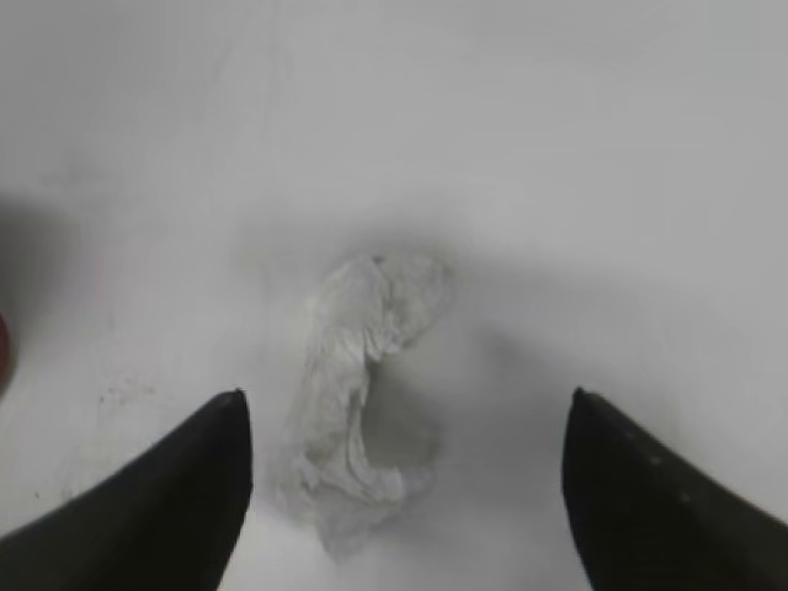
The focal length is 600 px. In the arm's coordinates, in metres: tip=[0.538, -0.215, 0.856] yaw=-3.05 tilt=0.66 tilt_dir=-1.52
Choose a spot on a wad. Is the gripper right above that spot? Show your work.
Wad: at (360, 399)
Where the gripper would land: (389, 446)
Error right in the image: about -0.011 m
Error up in the image: about 0.017 m
Image right, in the arm's axes = (cos(yaw), sin(yaw)) = (cos(-3.05), sin(-3.05)) = (-0.996, -0.091)
Image up, in the arm's axes = (-sin(yaw), cos(yaw)) = (0.091, -0.996)
Move = error right * image right + error up * image up = -0.011 * (-0.996, -0.091) + 0.017 * (0.091, -0.996) = (0.013, -0.016) m
New position = tip + move = (0.538, -0.215) + (0.013, -0.016) = (0.551, -0.231) m
Distance to move = sqrt(0.013^2 + (-0.016)^2) = 0.021 m
Lined up (within 0.02 m)? 0.021 >= 0.02, so no
